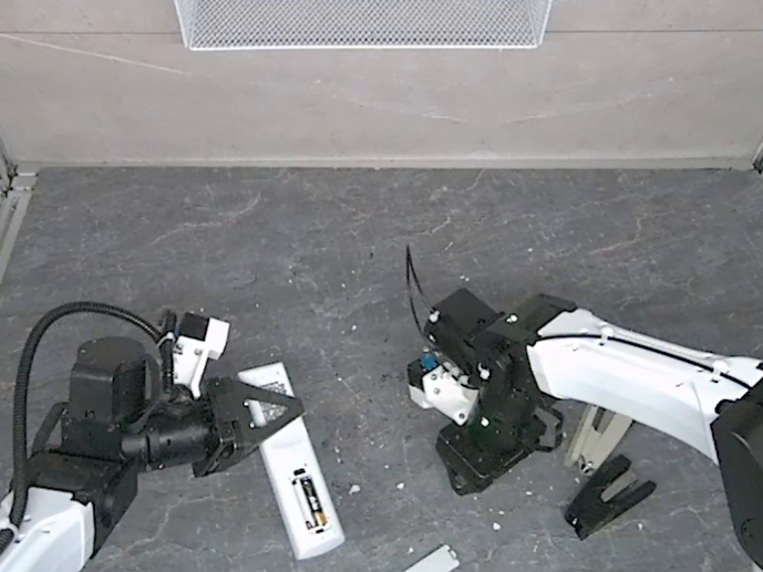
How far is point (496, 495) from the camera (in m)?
0.905
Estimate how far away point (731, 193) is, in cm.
121.3
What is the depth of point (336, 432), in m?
0.954
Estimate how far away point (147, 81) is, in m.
1.151
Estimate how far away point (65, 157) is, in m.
1.254
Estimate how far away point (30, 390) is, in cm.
65.5
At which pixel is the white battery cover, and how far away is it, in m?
(425, 571), 0.852 m
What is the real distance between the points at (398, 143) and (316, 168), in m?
0.131
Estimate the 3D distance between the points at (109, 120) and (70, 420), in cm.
63.9
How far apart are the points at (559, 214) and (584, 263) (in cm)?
9.4
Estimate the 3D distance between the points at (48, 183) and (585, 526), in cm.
88.5
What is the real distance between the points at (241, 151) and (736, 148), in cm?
77.1
